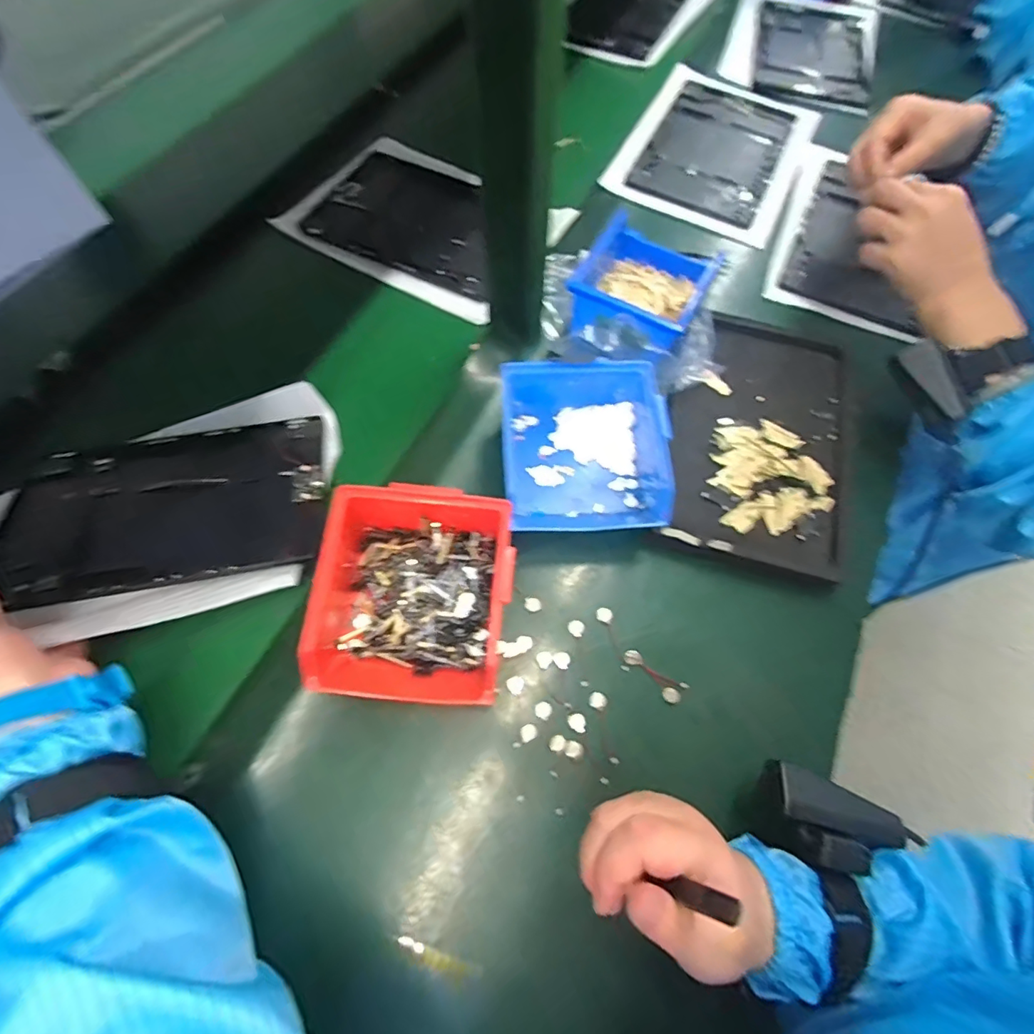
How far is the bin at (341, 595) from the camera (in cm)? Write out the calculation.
Edge pixels: (405, 483), (405, 702)
True size ≈ 15.4 cm
Size in the image = 702 - 483 = 219 px
Focal length ≈ 510 px
Distance from the camera = focal length × true size / size in the image = 510 × 15.4 / 219 = 35.9 cm
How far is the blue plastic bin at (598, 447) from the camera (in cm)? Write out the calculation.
Edge pixels: (501, 447), (670, 447)
True size ≈ 13.6 cm
Size in the image = 670 - 501 = 169 px
Distance from the camera = focal length × true size / size in the image = 510 × 13.6 / 169 = 41.0 cm
